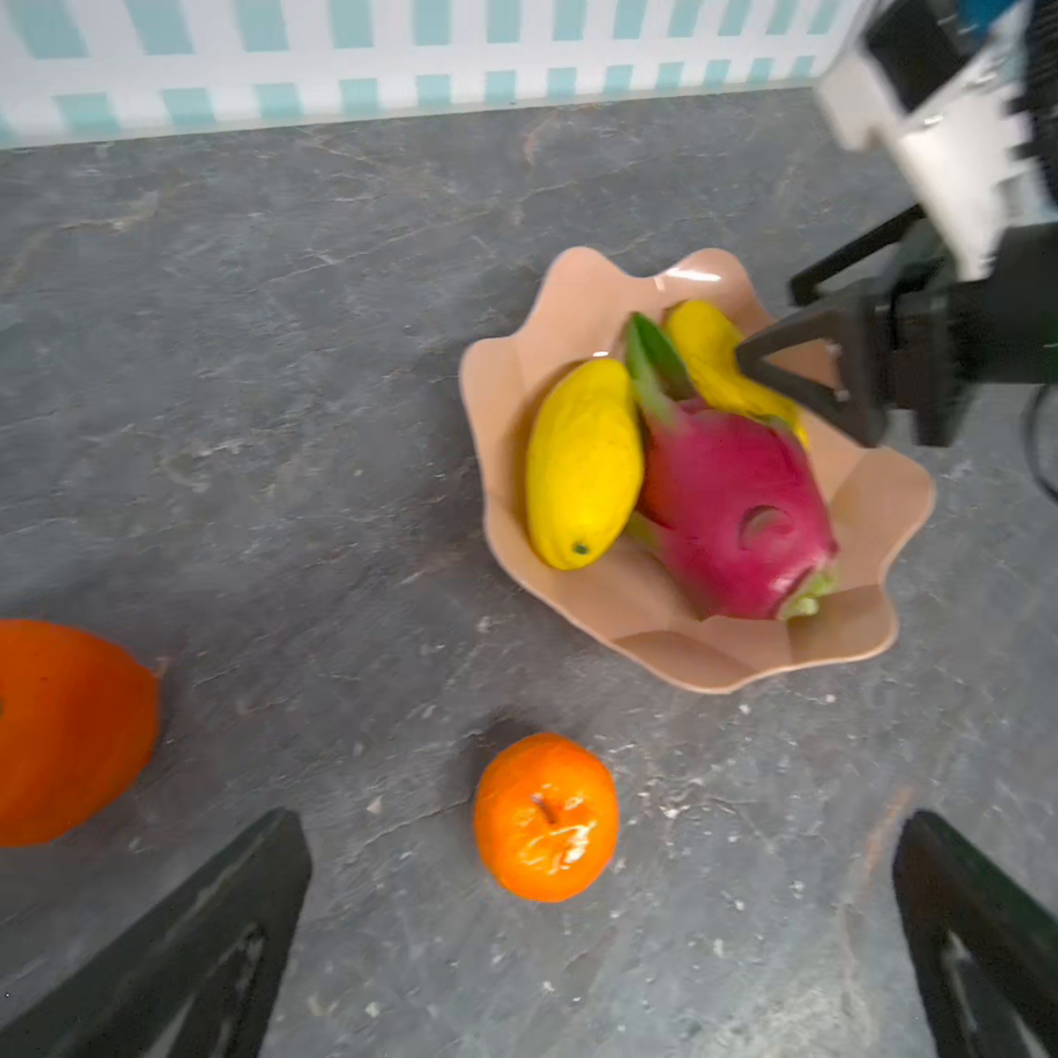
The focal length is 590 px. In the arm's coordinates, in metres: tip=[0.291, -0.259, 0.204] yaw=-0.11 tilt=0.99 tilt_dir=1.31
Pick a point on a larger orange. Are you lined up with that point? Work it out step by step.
Larger orange: at (547, 817)
Spot straight below the gripper: (496, 861)
Error right in the image ≈ 0.019 m
Error up in the image ≈ 0.014 m
Image right, in the arm's axes = (cos(yaw), sin(yaw)) = (cos(-0.11), sin(-0.11)) = (0.994, -0.110)
Image up, in the arm's axes = (-sin(yaw), cos(yaw)) = (0.110, 0.994)
Move = error right × image right + error up × image up = 0.019 × (0.994, -0.110) + 0.014 × (0.110, 0.994) = (0.020, 0.012) m
Target = tip + move = (0.291, -0.259) + (0.020, 0.012) = (0.311, -0.247) m
Distance to move = √(0.020² + 0.012²) = 0.023 m
Lined up (within 0.02 m)? 0.023 ≥ 0.02, so no
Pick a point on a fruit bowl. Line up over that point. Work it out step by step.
Fruit bowl: at (618, 600)
Spot straight below the gripper: (496, 861)
Error right in the image ≈ 0.053 m
Error up in the image ≈ 0.105 m
Image right, in the arm's axes = (cos(yaw), sin(yaw)) = (cos(-0.11), sin(-0.11)) = (0.994, -0.110)
Image up, in the arm's axes = (-sin(yaw), cos(yaw)) = (0.110, 0.994)
Move = error right × image right + error up × image up = 0.053 × (0.994, -0.110) + 0.105 × (0.110, 0.994) = (0.064, 0.099) m
Target = tip + move = (0.291, -0.259) + (0.064, 0.099) = (0.355, -0.160) m
Distance to move = √(0.064² + 0.099²) = 0.118 m
Lined up before the move (within 0.02 m)? 0.118 ≥ 0.02, so no
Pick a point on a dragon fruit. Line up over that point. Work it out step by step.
Dragon fruit: at (730, 519)
Spot straight below the gripper: (496, 861)
Error right in the image ≈ 0.088 m
Error up in the image ≈ 0.121 m
Image right, in the arm's axes = (cos(yaw), sin(yaw)) = (cos(-0.11), sin(-0.11)) = (0.994, -0.110)
Image up, in the arm's axes = (-sin(yaw), cos(yaw)) = (0.110, 0.994)
Move = error right × image right + error up × image up = 0.088 × (0.994, -0.110) + 0.121 × (0.110, 0.994) = (0.101, 0.111) m
Target = tip + move = (0.291, -0.259) + (0.101, 0.111) = (0.392, -0.148) m
Distance to move = √(0.101² + 0.111²) = 0.150 m
Lined up before the move (within 0.02 m)? 0.150 ≥ 0.02, so no
